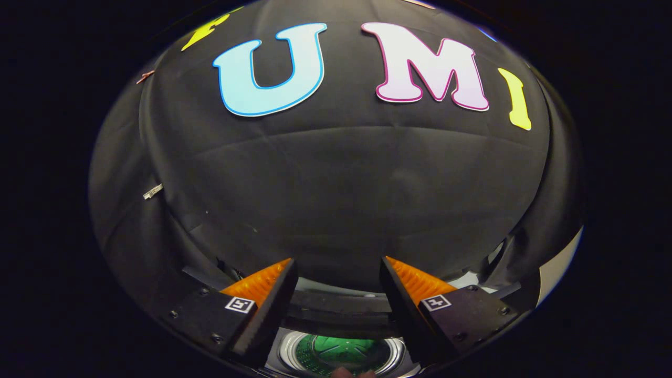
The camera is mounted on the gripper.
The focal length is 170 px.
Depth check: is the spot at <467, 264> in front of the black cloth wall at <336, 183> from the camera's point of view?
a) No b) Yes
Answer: a) No
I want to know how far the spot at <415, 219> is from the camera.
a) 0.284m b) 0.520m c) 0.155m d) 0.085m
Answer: b) 0.520m
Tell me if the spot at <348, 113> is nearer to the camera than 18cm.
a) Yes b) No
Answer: b) No
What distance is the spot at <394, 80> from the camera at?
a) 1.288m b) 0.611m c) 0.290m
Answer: c) 0.290m
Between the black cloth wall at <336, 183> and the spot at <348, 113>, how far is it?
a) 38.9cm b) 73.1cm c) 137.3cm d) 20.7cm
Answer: d) 20.7cm
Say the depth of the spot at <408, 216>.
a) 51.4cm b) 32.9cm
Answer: a) 51.4cm
